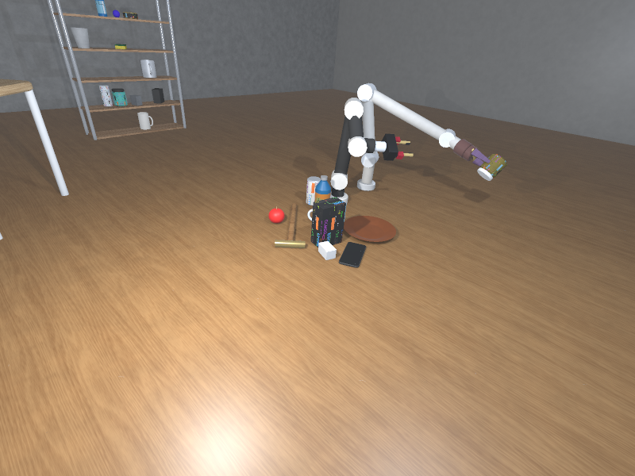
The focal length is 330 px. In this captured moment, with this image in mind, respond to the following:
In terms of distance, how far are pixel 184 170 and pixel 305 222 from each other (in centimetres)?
86.0

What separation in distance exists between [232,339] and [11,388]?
45.6 cm

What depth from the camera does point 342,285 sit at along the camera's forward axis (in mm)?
1059

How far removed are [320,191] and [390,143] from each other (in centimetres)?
35.7

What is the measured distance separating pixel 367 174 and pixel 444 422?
1246mm

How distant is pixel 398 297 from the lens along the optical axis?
1.027m

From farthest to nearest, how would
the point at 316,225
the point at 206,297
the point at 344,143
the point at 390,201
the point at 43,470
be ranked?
the point at 390,201 > the point at 344,143 > the point at 316,225 > the point at 206,297 > the point at 43,470

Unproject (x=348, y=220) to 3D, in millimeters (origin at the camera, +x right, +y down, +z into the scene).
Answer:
(133, -72, 1407)

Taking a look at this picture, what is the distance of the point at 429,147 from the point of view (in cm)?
258.3

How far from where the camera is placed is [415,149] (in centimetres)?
249.8

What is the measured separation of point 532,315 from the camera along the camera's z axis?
998mm

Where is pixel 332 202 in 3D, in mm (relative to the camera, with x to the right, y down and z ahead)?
(56, -127, 1195)

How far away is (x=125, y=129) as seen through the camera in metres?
2.406

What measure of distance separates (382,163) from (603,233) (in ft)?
3.871

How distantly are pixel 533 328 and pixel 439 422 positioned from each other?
1.515 ft

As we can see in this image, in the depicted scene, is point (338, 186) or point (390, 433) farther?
point (338, 186)

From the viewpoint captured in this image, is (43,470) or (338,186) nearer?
(43,470)

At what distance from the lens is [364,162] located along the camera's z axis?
66.08 inches

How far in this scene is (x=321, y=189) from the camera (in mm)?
1409

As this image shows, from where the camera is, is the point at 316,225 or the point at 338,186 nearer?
the point at 316,225

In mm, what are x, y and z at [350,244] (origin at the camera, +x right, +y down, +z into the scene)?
(125, 26, 1260)

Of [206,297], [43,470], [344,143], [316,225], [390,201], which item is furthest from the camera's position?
[390,201]

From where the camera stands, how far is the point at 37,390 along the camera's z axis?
69.7 cm
